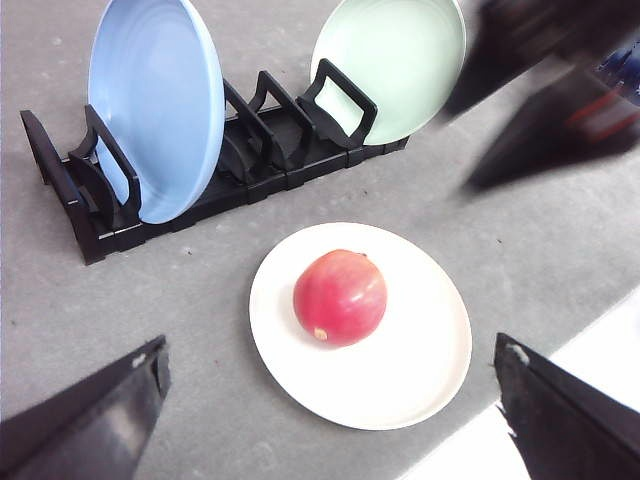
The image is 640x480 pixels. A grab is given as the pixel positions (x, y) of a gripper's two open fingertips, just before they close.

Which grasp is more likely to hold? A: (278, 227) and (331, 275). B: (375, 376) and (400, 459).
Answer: B

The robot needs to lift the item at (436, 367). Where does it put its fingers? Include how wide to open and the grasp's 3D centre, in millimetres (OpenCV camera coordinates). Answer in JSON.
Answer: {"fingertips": [[383, 372], [407, 455]], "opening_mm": 68, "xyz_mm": [51, 144, 380]}

